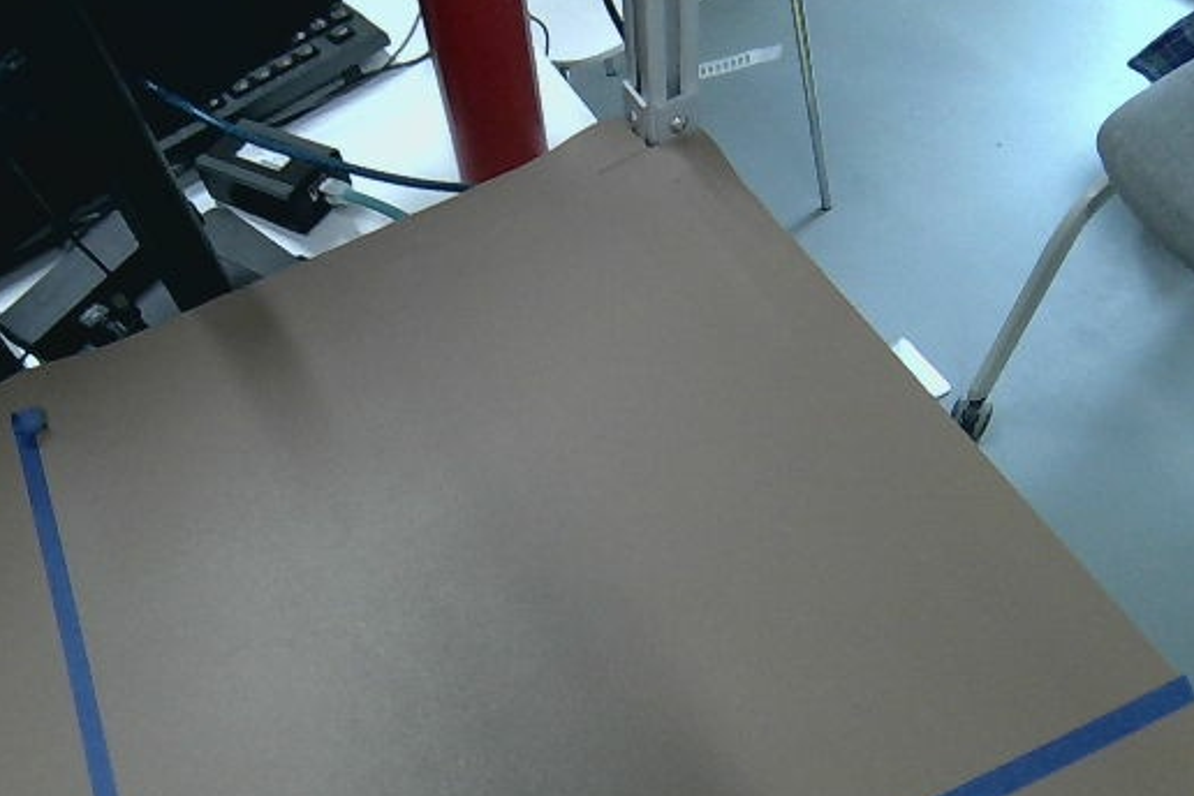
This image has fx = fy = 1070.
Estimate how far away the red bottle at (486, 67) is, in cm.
65.6
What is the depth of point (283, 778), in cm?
43.9
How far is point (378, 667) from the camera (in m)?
0.458
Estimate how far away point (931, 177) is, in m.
1.673
